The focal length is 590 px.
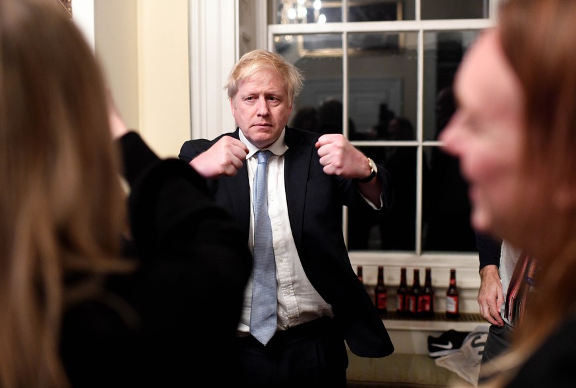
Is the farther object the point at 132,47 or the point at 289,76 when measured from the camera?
the point at 132,47

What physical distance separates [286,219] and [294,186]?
10cm

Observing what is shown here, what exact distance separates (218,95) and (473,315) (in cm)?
155

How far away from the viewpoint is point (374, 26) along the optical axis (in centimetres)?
286

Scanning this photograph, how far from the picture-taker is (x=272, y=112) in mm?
1731

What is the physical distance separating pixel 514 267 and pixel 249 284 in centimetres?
72

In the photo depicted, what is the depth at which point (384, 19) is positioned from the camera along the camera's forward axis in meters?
2.89

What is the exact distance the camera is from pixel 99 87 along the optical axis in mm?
636

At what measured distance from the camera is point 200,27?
8.13 ft

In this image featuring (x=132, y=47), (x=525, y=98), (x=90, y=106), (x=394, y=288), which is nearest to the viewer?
(x=525, y=98)

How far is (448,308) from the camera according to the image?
2756 mm

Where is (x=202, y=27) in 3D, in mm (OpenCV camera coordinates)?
(-355, -695, 2475)

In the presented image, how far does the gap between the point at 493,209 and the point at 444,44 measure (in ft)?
8.31

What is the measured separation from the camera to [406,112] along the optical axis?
2.94 m

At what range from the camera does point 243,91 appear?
1.75 m

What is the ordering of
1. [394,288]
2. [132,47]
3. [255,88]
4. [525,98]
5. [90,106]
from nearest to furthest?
[525,98]
[90,106]
[255,88]
[132,47]
[394,288]

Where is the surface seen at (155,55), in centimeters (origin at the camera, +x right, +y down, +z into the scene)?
(-55, -58, 247)

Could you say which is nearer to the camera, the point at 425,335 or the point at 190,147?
the point at 190,147

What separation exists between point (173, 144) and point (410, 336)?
54.6 inches

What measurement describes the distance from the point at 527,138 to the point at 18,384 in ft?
1.68

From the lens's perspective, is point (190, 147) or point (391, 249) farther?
point (391, 249)

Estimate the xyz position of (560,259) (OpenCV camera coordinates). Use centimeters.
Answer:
(24, 6, 52)
